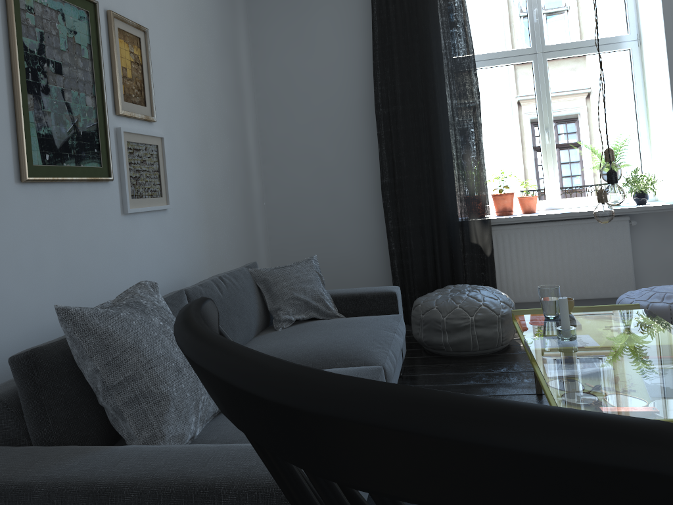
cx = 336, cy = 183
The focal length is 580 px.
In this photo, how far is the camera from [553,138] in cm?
478

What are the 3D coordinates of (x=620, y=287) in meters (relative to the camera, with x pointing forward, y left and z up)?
(4.26, -2.09, -0.76)

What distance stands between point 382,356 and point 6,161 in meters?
1.63

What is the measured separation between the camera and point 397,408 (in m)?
0.19

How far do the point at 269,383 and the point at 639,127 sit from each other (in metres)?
5.09

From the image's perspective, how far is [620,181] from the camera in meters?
4.69

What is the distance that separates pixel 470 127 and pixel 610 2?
1666 millimetres

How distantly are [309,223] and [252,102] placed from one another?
43.0 inches

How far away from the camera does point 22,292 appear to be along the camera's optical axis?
6.68 feet

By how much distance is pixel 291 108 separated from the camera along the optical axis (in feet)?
15.5

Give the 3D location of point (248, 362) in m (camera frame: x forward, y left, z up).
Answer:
(0.26, 0.04, -0.08)

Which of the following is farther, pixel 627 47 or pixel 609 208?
pixel 627 47

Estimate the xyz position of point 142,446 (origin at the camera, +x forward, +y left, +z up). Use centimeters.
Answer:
(145, 48, -66)

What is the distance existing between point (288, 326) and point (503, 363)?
128 centimetres

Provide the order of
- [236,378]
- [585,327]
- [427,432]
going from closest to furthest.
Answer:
[427,432] → [236,378] → [585,327]

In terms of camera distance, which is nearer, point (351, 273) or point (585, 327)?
point (351, 273)

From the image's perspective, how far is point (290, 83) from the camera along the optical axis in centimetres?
472

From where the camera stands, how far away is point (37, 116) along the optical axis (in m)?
2.20

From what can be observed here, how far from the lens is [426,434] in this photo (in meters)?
0.18

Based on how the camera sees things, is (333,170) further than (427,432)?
Yes

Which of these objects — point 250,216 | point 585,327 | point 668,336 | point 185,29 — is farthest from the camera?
point 585,327

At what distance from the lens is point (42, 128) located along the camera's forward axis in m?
2.22

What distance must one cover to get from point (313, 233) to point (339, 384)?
449 cm
